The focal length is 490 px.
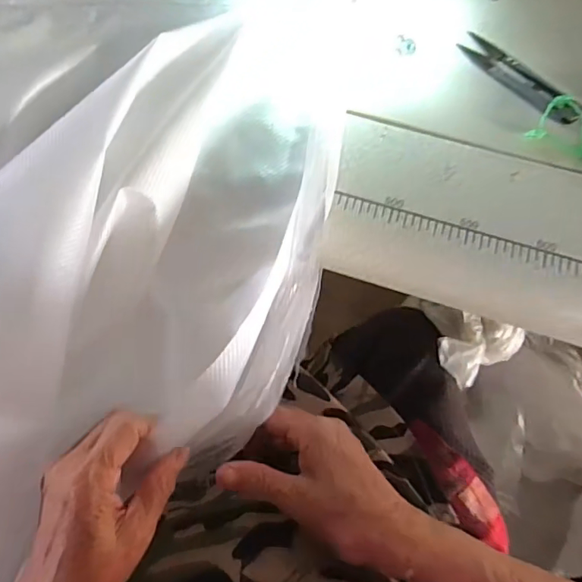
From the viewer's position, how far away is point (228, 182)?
337mm

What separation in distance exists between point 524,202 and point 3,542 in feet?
1.325

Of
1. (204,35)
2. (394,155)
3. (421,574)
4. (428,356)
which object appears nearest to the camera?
(421,574)

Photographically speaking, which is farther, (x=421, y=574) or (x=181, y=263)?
(x=181, y=263)

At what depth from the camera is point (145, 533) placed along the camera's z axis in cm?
27.4

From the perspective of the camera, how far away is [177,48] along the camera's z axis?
1.057 ft

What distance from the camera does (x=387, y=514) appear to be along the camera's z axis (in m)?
0.301

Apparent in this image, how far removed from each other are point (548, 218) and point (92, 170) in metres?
0.300

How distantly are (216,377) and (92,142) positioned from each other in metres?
0.166

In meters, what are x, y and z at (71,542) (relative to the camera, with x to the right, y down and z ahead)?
(-0.119, 0.136, 0.249)

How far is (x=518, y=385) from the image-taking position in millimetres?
873

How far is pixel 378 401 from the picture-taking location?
0.497 metres

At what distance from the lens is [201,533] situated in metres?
0.330

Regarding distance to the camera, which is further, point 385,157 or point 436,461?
point 436,461

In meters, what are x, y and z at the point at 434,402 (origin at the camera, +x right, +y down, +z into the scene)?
(0.128, 0.103, 0.484)

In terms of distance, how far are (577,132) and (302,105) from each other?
0.604 ft

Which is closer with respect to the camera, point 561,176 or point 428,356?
point 561,176

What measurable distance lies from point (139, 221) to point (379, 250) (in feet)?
0.533

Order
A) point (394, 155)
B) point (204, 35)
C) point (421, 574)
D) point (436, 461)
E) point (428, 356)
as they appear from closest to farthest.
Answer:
point (421, 574) < point (204, 35) < point (394, 155) < point (436, 461) < point (428, 356)

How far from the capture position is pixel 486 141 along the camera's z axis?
14.74 inches

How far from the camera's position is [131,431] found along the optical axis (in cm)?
27.2

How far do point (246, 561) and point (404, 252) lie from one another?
225 millimetres

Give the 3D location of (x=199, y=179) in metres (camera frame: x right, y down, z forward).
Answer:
(-0.065, -0.078, 0.334)
